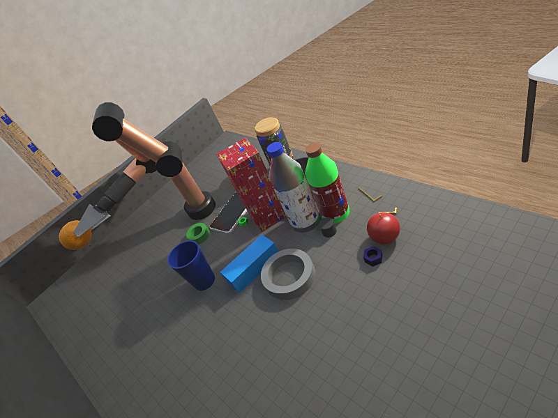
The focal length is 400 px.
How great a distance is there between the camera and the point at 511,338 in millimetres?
602

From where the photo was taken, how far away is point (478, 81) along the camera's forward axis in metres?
2.399

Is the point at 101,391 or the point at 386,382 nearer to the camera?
the point at 386,382

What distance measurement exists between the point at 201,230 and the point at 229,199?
0.113m

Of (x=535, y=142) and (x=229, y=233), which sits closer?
(x=229, y=233)

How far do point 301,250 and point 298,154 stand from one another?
35.7cm

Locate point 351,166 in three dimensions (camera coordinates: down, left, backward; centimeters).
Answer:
(-10.5, -17.8, -98.9)

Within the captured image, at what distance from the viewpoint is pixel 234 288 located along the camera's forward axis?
838mm

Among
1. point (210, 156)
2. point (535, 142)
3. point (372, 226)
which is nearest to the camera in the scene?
point (372, 226)

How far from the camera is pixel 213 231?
0.990 metres

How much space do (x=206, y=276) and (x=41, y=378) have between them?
33.1 cm

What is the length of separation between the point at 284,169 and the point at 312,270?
0.665ft

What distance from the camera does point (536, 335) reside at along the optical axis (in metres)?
0.594

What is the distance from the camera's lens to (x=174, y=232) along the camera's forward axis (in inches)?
40.89

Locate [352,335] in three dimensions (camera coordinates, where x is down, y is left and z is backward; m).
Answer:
(0.215, -0.125, -0.687)

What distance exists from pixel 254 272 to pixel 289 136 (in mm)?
1922

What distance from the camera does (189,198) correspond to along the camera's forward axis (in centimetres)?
100.5

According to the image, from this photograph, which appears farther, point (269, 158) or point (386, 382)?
point (269, 158)

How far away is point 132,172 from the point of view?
3.404 feet

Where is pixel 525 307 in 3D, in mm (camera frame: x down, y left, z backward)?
(153, -382, -626)

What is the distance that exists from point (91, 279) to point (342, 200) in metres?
0.660

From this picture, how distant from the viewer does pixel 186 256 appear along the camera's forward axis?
866mm

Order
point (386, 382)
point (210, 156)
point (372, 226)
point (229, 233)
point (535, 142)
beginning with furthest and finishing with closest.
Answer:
point (535, 142), point (210, 156), point (229, 233), point (372, 226), point (386, 382)
